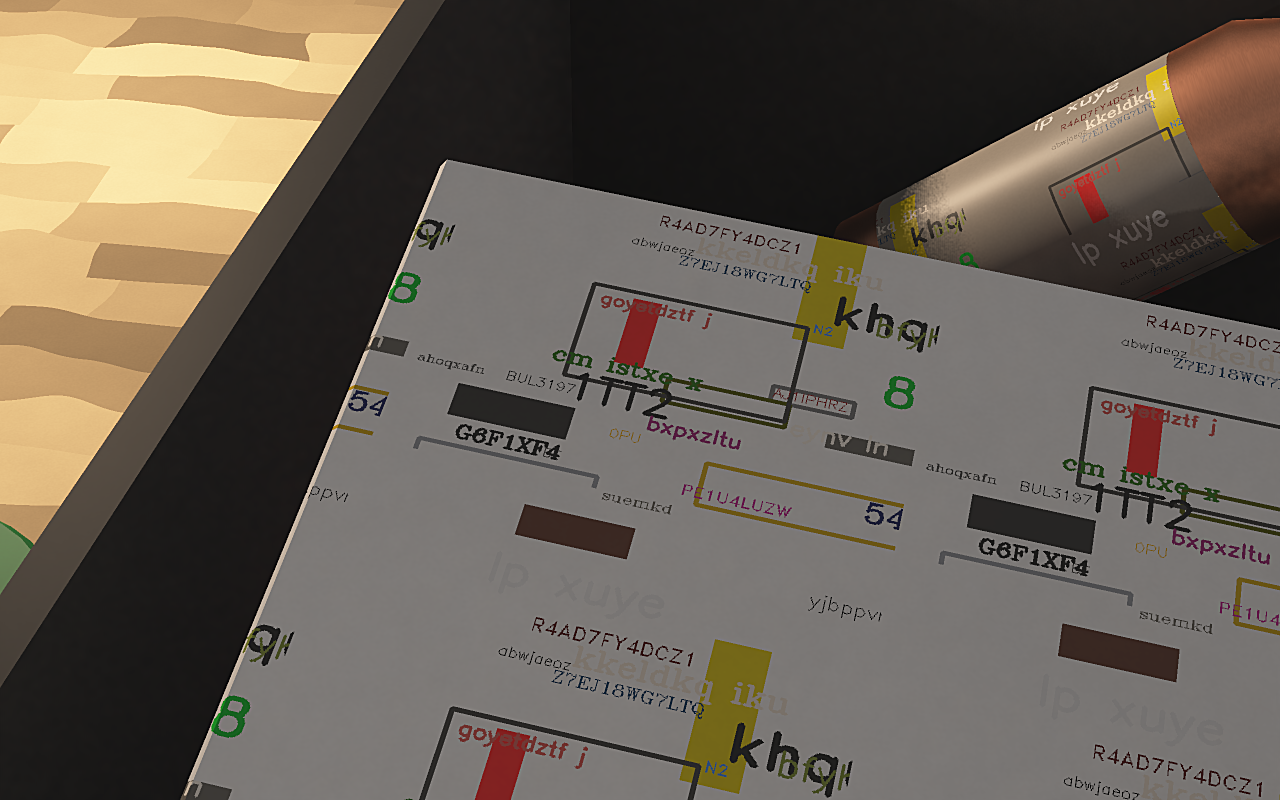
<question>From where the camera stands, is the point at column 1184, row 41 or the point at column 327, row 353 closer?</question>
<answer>The point at column 327, row 353</answer>
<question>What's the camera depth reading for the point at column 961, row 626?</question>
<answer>~10.8 inches</answer>
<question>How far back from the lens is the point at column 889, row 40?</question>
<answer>~25.6 inches</answer>
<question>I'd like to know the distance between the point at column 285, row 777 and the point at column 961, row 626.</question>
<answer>~3.4 inches</answer>
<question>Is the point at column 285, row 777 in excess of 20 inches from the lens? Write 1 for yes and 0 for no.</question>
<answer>0</answer>
